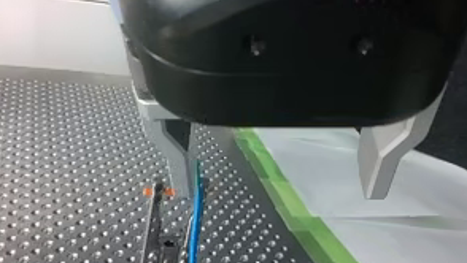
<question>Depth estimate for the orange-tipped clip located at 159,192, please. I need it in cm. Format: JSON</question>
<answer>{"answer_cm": 26.0}</answer>
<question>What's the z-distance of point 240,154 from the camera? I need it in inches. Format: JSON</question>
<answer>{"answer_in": 27.1}</answer>
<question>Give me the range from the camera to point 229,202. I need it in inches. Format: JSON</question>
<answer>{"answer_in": 22.4}</answer>
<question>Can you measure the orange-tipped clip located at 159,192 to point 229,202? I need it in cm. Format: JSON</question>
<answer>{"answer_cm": 31.4}</answer>
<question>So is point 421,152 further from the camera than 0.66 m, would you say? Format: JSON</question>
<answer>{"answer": true}</answer>
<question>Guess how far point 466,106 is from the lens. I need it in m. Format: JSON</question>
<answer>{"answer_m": 0.816}</answer>
